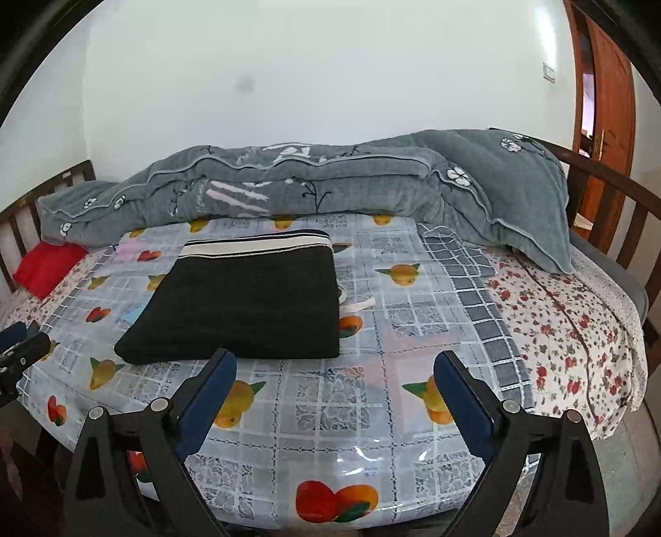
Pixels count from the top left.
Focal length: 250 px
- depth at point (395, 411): 24.4cm
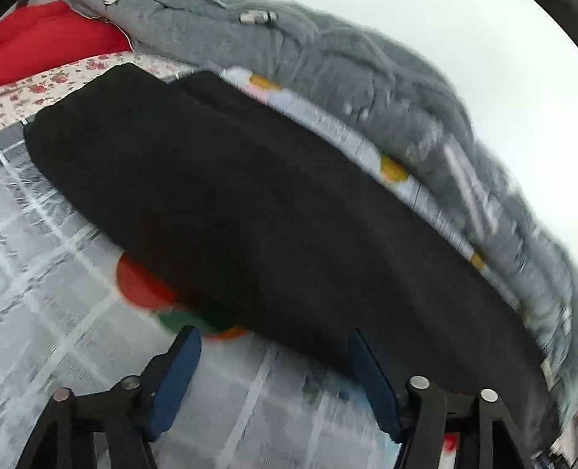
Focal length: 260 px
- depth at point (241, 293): 11.8cm
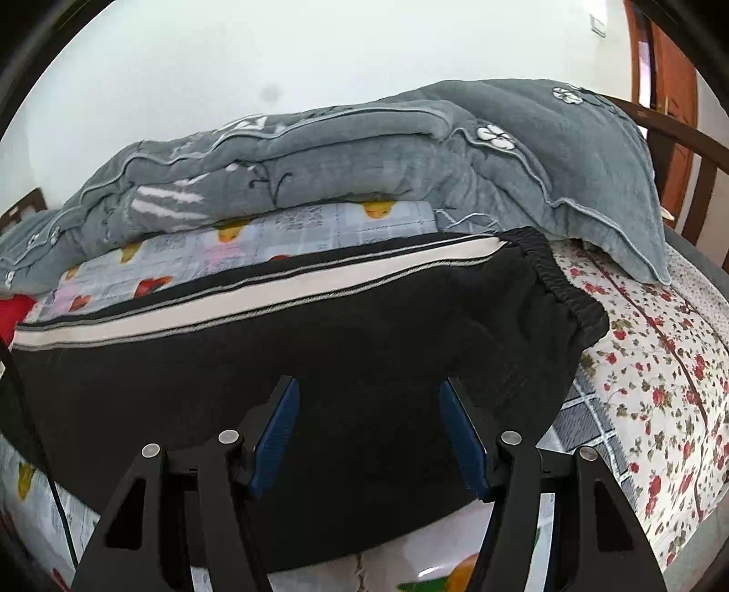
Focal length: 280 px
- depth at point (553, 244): 38.0cm
